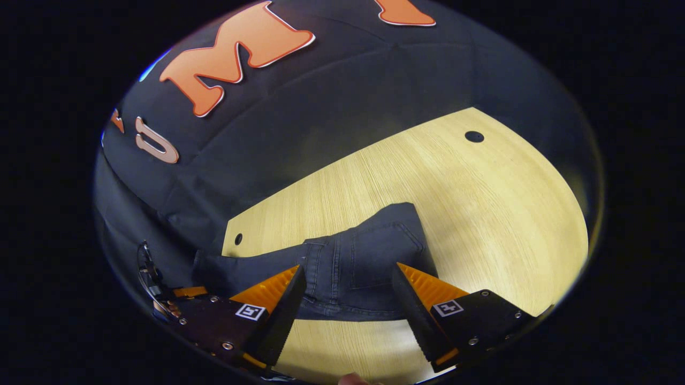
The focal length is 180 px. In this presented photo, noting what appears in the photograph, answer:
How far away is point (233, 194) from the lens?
1.641ft

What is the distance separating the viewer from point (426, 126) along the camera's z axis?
40.5cm

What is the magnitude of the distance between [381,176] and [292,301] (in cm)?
34.2

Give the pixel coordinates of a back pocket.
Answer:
[382,251]

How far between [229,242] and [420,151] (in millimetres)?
696

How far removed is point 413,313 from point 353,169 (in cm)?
39.2

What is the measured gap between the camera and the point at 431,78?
0.265 metres

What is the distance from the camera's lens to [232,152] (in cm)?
35.6

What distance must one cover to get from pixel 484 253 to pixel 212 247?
1.127 metres

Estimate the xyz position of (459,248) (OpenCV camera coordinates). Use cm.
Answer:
(18.5, 9.3, 21.5)

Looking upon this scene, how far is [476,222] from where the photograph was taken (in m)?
0.224

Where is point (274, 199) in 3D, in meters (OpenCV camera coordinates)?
(-0.218, 0.010, 0.508)

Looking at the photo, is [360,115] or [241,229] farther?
[241,229]

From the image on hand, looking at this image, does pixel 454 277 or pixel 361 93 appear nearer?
pixel 454 277

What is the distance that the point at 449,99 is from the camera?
32.4cm

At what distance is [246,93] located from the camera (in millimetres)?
237

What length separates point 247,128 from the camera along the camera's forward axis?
1.014 feet

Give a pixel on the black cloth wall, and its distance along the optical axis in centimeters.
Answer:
(332,107), 31.6 centimeters
